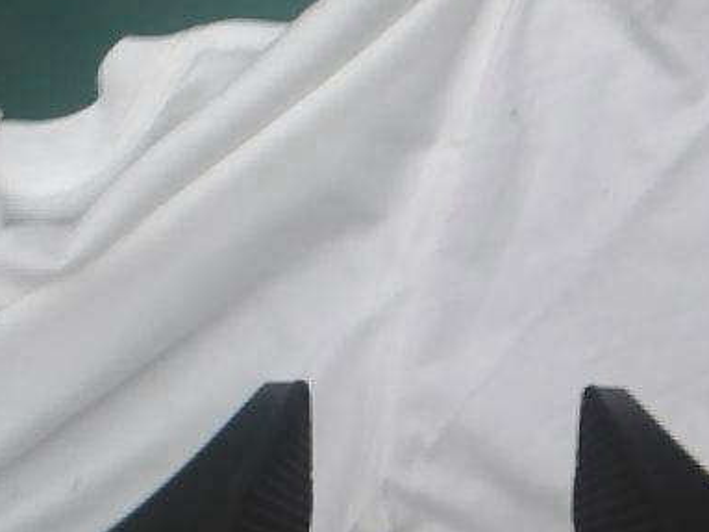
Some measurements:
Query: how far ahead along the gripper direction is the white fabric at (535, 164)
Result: 0.172 meters
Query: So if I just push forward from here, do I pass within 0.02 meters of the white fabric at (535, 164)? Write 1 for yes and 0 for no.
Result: 0
